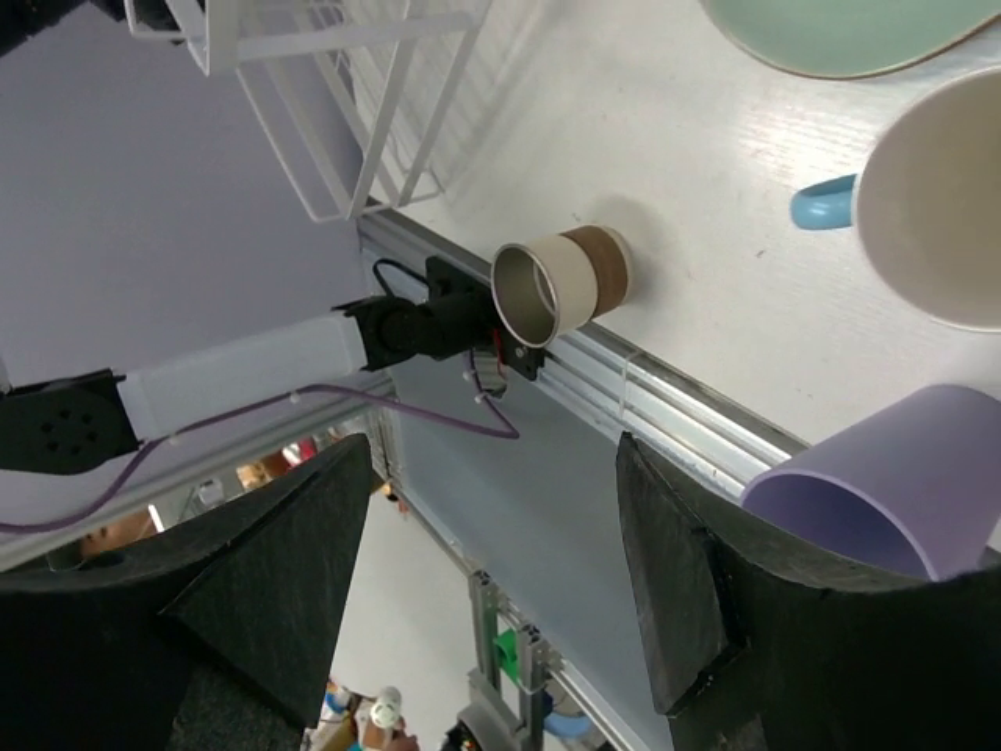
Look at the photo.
In camera depth, does carrying the light blue mug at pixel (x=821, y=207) to the cup take it farther from the lens or closer to the lens? farther
Quick one: the cup narrower than 2 inches? nope
Which way along the image's horizontal axis does the cup need to go to meet the dish rack at pixel (x=349, y=82)? Reply with left or right. left
Keeping the light blue mug where it is, which way must the dish rack at pixel (x=349, y=82) be moved to reach it, right or left? right
Down or up in the picture: which way must the cup go to end up at the dish rack at pixel (x=349, y=82)? up
to bring the dish rack at pixel (x=349, y=82) to the light blue mug, closer to camera or farther from camera? closer
